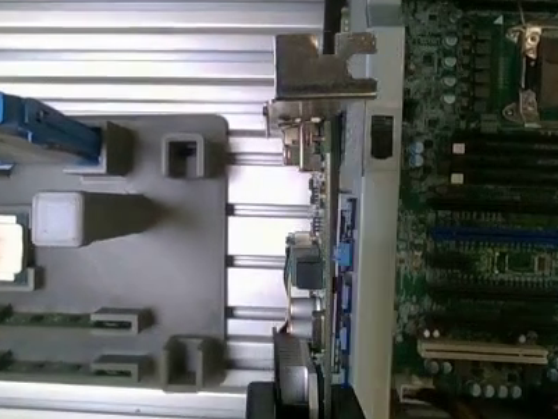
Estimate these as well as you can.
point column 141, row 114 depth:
0.42 m
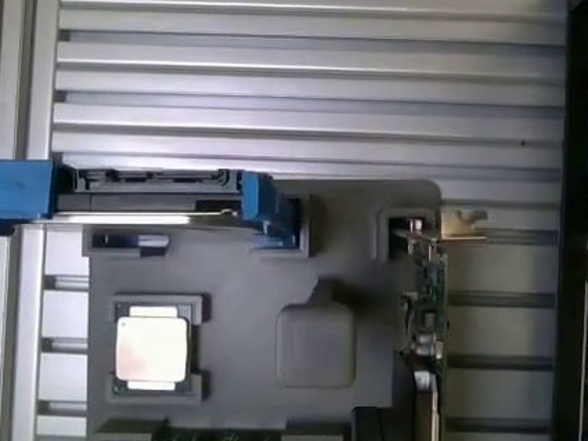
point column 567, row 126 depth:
0.31 m
